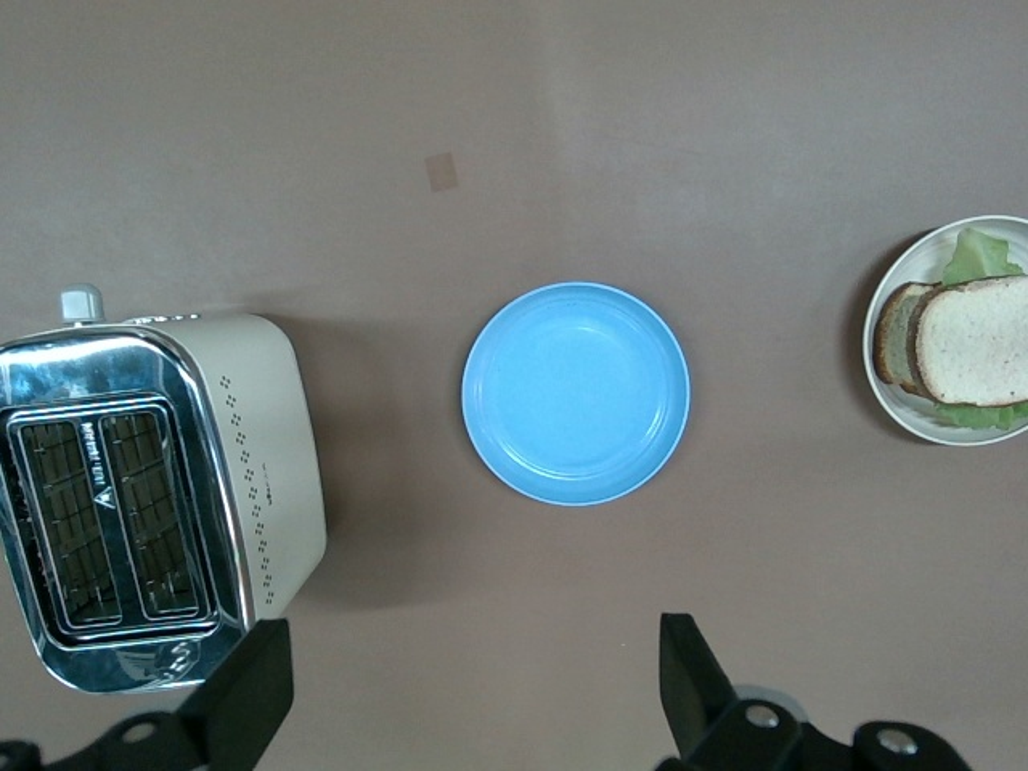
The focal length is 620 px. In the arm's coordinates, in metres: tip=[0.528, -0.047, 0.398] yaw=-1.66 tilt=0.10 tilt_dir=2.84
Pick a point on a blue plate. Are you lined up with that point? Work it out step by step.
Blue plate: pixel (575, 373)
Spot straight below the gripper: (517, 378)
Gap right in the image ≈ 0.052 m
Gap up in the image ≈ 0.003 m
Image right, in the arm's axes = (cos(yaw), sin(yaw)) = (cos(-1.66), sin(-1.66)) = (-0.089, -0.996)
Image up, in the arm's axes = (-sin(yaw), cos(yaw)) = (0.996, -0.089)
Move = gap right × image right + gap up × image up = 0.052 × (-0.089, -0.996) + 0.003 × (0.996, -0.089) = (-0.002, -0.052) m
Goal = tip + move = (0.528, -0.047) + (-0.002, -0.052) = (0.526, -0.099) m
Length of the move = √((-0.002)² + (-0.052)²) = 0.052 m
Lined up (within 0.02 m)? 0.052 ≥ 0.02, so no
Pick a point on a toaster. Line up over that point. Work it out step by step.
Toaster: pixel (163, 509)
Spot straight below the gripper: (517, 378)
Gap right in the image ≈ -0.241 m
Gap up in the image ≈ -0.064 m
Image right, in the arm's axes = (cos(yaw), sin(yaw)) = (cos(-1.66), sin(-1.66)) = (-0.089, -0.996)
Image up, in the arm's axes = (-sin(yaw), cos(yaw)) = (0.996, -0.089)
Move = gap right × image right + gap up × image up = -0.241 × (-0.089, -0.996) + (-0.064) × (0.996, -0.089) = (-0.042, 0.246) m
Goal = tip + move = (0.528, -0.047) + (-0.042, 0.246) = (0.486, 0.199) m
Length of the move = √((-0.042)² + 0.246²) = 0.250 m
Already lined up (within 0.02 m)? 0.250 ≥ 0.02, so no
